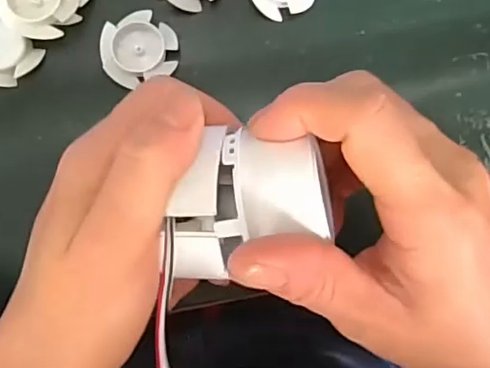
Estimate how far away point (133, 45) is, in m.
0.290
